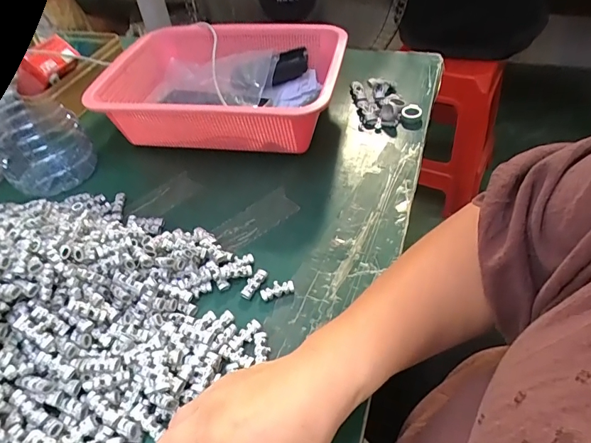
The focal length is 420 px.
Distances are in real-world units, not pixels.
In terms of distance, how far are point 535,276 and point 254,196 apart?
0.926ft

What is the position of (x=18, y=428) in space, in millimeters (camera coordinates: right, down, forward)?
(-195, 146, 294)

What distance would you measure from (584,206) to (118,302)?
0.350 m

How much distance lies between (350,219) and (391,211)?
4.3 centimetres

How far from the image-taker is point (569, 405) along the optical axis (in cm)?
17.7

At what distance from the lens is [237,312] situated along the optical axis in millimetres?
366

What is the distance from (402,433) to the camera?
1.206 ft

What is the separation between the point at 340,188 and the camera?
1.530ft

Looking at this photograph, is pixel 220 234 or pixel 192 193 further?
pixel 192 193

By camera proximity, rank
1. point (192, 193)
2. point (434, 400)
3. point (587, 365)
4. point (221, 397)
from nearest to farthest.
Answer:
point (587, 365)
point (221, 397)
point (434, 400)
point (192, 193)

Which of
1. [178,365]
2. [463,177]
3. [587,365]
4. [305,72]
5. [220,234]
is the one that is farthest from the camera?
[463,177]

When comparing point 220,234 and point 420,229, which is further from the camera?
point 420,229

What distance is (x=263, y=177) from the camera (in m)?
0.488

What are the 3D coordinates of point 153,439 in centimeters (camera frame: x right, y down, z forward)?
(-10.1, 15.5, 29.7)

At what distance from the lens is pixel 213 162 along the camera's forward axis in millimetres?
521

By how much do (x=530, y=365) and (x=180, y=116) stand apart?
0.416 metres

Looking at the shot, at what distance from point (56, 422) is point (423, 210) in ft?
4.049

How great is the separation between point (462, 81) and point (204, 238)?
0.921 metres

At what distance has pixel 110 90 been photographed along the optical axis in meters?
0.517

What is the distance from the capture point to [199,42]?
1.918ft

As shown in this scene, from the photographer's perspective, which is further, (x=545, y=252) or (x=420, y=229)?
(x=420, y=229)

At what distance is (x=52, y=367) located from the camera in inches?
12.38

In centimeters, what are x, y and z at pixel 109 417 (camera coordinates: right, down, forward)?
(-13.2, 13.9, 29.6)
